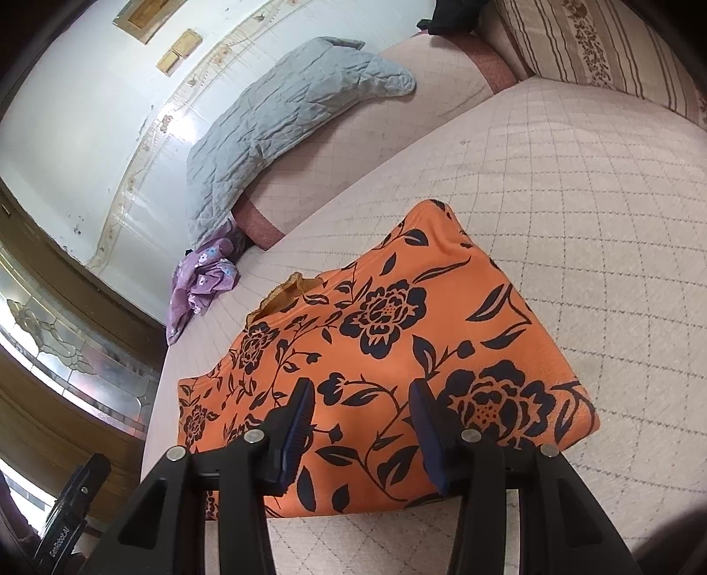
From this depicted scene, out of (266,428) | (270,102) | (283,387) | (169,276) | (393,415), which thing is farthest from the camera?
(169,276)

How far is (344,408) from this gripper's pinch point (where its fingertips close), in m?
0.064

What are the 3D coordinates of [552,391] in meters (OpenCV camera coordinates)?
(0.098, 0.039, 0.106)

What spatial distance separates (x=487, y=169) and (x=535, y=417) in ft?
0.984

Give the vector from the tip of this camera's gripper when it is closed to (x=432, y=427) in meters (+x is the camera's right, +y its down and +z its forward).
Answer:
(0.024, 0.002, -0.047)

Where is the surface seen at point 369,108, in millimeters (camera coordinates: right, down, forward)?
(25, -413, 438)

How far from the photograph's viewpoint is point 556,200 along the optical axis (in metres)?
0.194

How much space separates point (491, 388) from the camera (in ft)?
0.424

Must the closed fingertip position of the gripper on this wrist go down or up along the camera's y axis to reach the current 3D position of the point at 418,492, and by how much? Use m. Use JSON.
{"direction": "down", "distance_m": 0.063}

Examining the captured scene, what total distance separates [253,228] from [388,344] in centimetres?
55.7

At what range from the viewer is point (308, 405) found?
10.7 cm

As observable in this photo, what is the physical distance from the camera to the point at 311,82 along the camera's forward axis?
376mm

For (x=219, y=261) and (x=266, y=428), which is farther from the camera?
(x=219, y=261)

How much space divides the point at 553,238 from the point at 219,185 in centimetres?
60.6

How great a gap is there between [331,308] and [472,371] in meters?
0.157

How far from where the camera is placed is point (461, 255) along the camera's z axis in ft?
0.633

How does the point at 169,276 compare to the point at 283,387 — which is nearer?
the point at 283,387

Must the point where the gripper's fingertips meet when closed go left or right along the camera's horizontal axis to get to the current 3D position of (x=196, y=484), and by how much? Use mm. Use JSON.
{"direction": "left", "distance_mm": 51}

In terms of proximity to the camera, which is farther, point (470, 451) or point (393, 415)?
point (393, 415)

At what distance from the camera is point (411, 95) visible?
1.374ft

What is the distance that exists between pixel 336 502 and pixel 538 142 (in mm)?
441

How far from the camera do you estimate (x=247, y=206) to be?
22.82 inches

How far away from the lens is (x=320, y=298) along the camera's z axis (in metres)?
0.290

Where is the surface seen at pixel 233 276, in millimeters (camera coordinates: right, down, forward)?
(-293, -86, 598)

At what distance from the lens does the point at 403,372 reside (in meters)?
0.175

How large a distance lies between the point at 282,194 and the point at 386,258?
418mm

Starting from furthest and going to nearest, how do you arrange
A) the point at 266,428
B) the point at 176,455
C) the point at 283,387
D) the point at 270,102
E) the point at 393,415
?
the point at 270,102, the point at 283,387, the point at 393,415, the point at 266,428, the point at 176,455
